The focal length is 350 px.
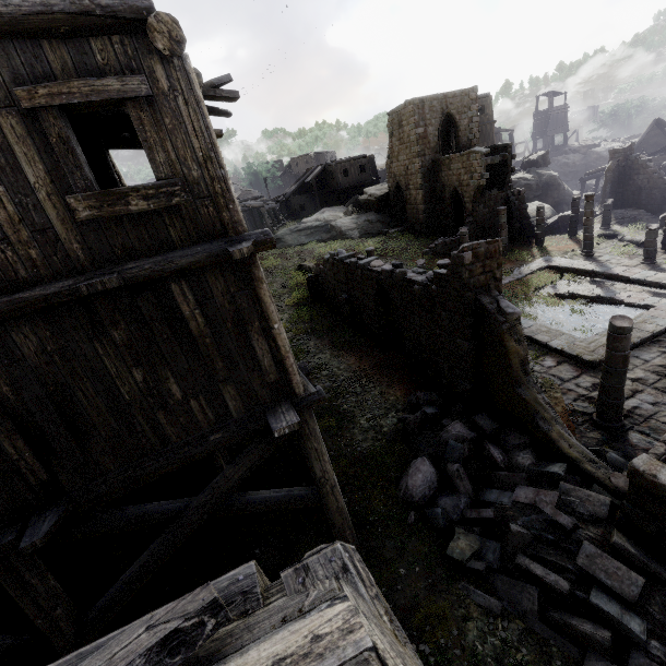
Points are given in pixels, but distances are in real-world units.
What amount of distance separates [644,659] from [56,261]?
1031cm

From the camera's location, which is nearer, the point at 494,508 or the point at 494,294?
the point at 494,508

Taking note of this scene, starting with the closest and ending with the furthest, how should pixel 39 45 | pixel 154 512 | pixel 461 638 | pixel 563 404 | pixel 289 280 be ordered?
pixel 39 45 < pixel 154 512 < pixel 461 638 < pixel 563 404 < pixel 289 280

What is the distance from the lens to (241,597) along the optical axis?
2.06 meters

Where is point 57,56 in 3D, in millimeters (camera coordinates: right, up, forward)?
(-3053, 3069, 3809)

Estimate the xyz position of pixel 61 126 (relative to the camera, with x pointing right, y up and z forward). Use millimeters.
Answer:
(-3088, 2360, 3929)

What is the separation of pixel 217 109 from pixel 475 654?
38.6 ft

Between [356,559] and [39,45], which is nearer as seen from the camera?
[356,559]

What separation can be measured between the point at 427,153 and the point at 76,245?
29.6m

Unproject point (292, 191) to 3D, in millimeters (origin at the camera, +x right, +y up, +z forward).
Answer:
(-5285, 18207, 44464)

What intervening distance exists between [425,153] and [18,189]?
2968 centimetres

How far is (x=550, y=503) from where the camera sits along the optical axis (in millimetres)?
7380

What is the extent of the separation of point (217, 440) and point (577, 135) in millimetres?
92042

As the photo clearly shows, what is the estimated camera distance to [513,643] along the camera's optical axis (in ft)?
20.0

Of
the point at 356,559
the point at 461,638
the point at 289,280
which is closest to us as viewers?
the point at 356,559

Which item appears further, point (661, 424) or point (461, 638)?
point (661, 424)

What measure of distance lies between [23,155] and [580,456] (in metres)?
11.2

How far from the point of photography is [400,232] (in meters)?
32.0

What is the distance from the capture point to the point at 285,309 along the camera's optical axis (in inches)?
899

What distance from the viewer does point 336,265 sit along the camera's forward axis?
18.1 metres

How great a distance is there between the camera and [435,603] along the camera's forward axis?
6785mm

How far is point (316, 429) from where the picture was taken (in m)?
6.45

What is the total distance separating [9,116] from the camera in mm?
3780
